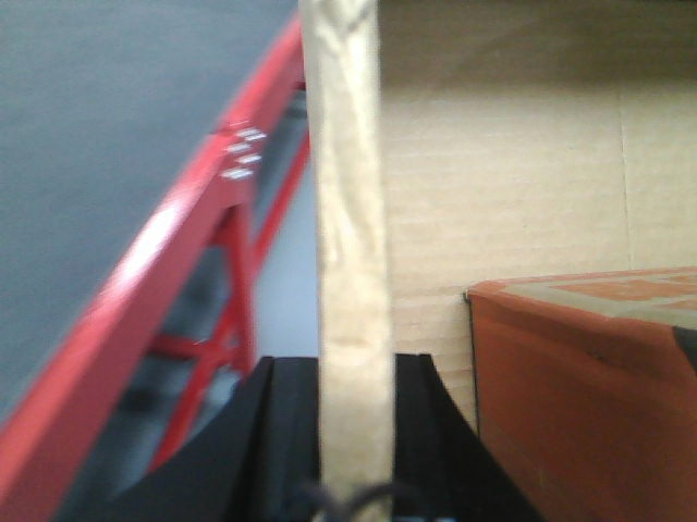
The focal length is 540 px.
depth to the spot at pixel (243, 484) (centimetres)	7.3
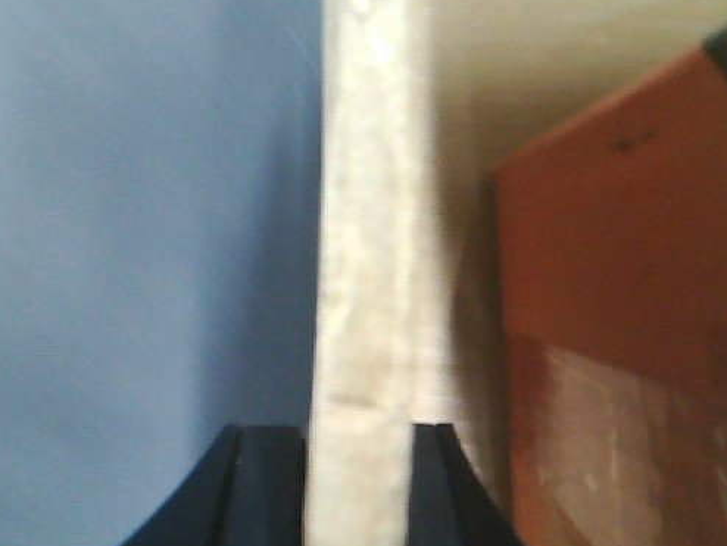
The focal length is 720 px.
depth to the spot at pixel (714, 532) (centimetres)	12.2
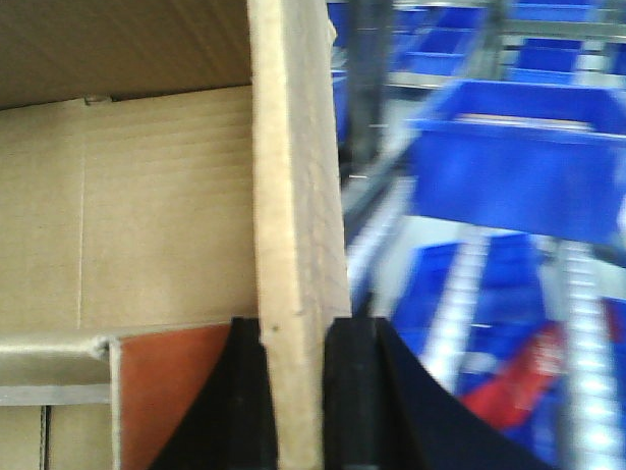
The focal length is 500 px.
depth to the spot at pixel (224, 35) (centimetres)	24.7
